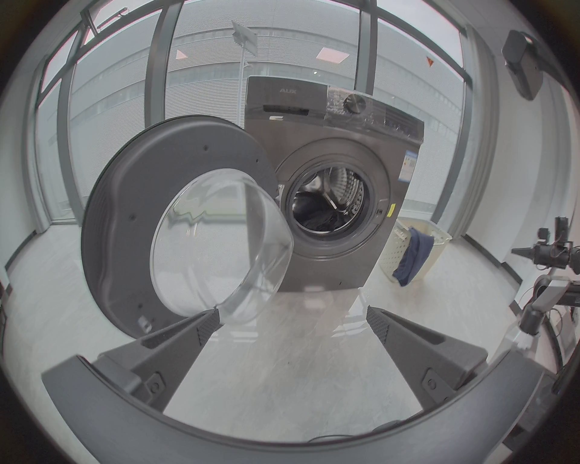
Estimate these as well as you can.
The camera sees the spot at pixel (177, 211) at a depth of 17 centimeters.
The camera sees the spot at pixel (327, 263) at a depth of 65 centimeters.
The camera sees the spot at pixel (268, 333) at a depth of 56 centimeters.
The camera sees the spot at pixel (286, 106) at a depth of 33 centimeters.
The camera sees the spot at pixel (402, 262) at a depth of 72 centimeters.
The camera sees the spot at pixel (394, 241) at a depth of 82 centimeters.
